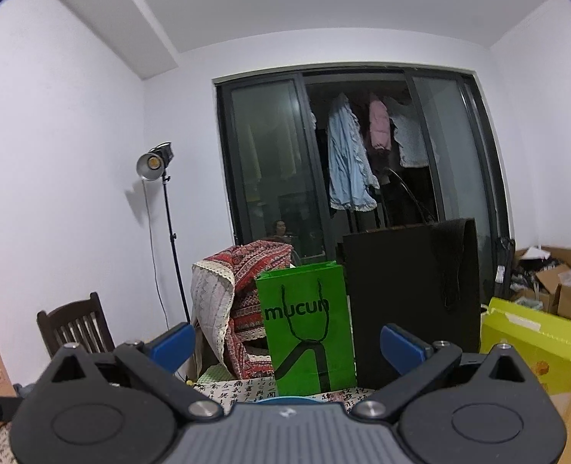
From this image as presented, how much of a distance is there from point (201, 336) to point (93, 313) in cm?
54.3

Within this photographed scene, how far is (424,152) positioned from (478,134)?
26.29 inches

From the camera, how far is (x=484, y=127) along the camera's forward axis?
1994 mm

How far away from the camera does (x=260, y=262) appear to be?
1.139 meters

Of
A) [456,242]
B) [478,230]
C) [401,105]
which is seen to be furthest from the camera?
[401,105]

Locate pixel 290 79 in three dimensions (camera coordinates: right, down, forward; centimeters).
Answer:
(3.3, -120.9, 201.6)

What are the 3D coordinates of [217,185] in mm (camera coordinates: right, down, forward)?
(-468, -322, 1914)

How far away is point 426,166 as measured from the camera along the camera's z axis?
8.789 ft

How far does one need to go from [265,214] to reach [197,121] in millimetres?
874

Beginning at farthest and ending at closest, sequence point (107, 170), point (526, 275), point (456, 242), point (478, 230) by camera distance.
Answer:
point (478, 230) → point (526, 275) → point (107, 170) → point (456, 242)

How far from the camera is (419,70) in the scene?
199.1cm

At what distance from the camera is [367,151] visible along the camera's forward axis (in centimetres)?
257.6

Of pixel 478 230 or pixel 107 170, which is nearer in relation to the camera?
pixel 107 170

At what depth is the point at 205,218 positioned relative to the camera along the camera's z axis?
1887 mm

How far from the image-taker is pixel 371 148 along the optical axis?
2561mm

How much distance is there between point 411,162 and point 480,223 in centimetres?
96.4

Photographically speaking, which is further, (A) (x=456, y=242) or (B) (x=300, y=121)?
(B) (x=300, y=121)

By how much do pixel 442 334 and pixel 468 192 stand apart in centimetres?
214.7

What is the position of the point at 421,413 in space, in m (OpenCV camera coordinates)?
(0.028, 0.037, 0.045)

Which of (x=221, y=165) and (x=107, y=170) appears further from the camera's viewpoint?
(x=221, y=165)

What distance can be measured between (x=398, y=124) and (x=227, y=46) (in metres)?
1.802

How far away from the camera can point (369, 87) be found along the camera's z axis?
92.66 inches

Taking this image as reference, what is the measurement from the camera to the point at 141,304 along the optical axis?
1.587m
